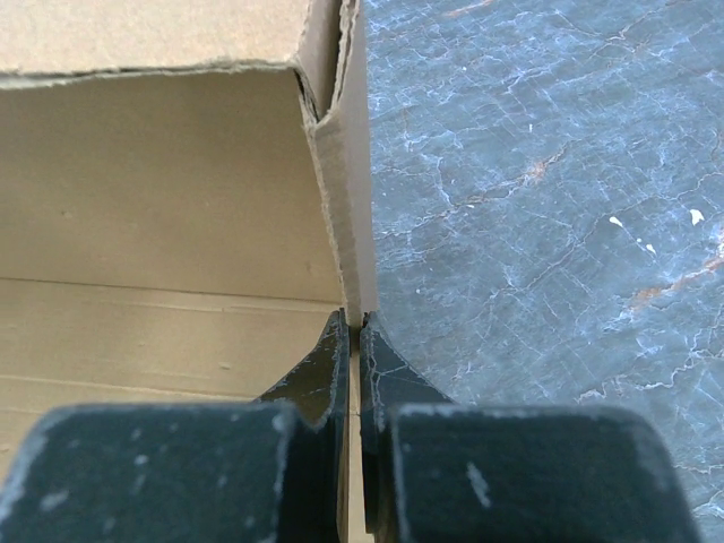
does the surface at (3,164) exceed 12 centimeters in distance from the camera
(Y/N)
Y
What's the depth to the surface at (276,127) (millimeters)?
I'd say 144 millimeters.
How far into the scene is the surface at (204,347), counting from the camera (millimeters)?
About 241 millimeters.
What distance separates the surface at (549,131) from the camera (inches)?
Its depth is about 11.7 inches.
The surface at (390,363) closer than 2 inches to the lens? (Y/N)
N
